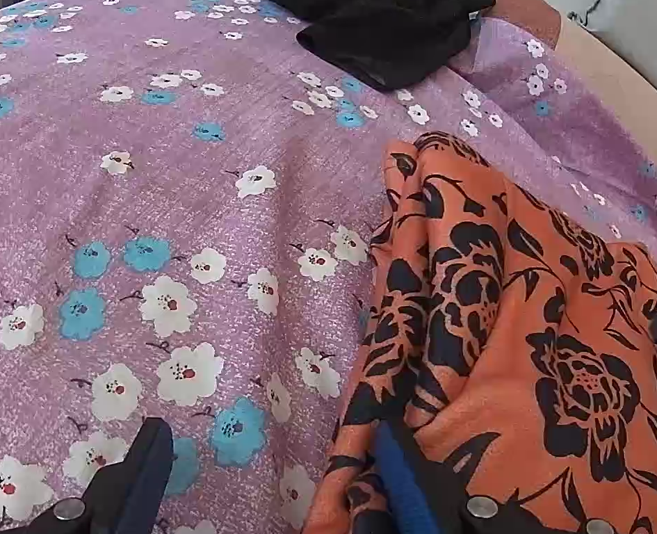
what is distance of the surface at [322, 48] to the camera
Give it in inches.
15.7
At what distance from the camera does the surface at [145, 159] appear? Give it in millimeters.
210
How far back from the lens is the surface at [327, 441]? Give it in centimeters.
14.3
